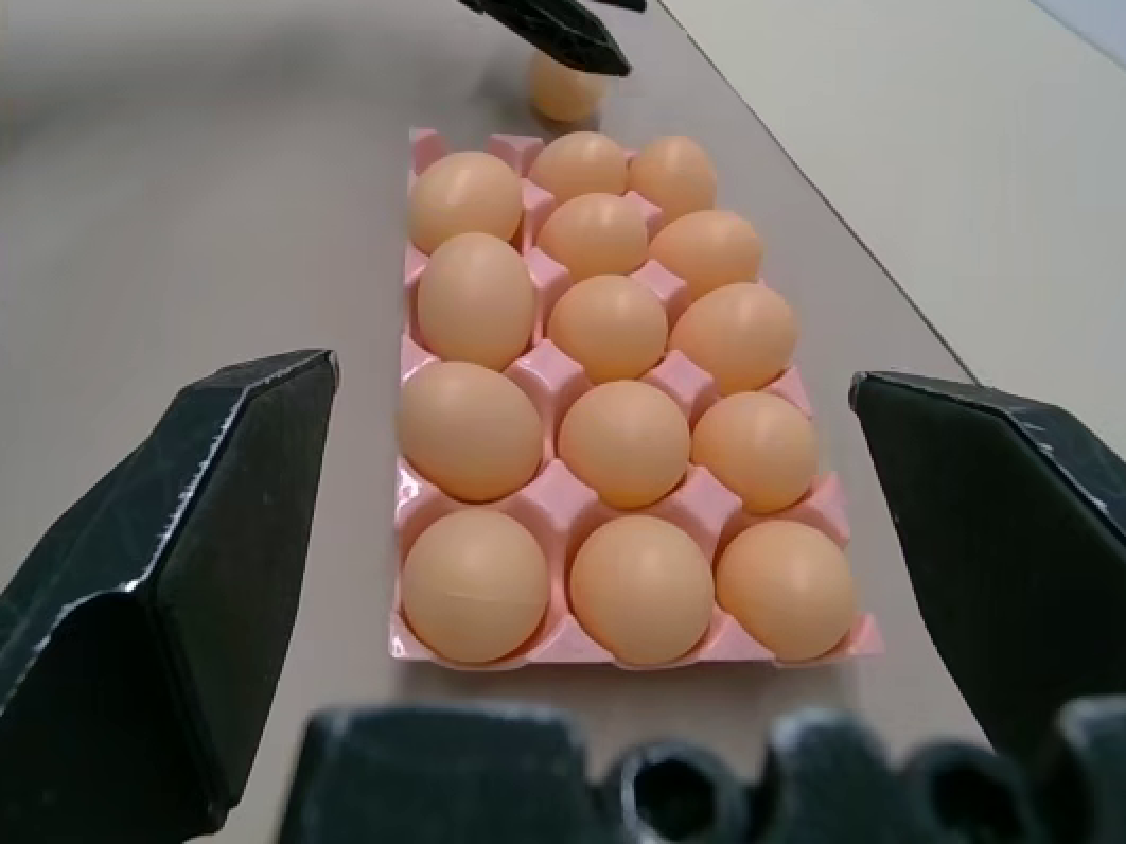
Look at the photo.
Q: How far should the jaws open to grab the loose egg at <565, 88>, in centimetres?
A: about 3.7 cm
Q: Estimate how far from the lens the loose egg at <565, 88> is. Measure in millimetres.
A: about 409 mm
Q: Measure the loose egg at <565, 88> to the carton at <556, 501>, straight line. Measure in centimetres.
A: about 23.9 cm
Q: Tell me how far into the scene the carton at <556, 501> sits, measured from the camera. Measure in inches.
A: about 9.4 in
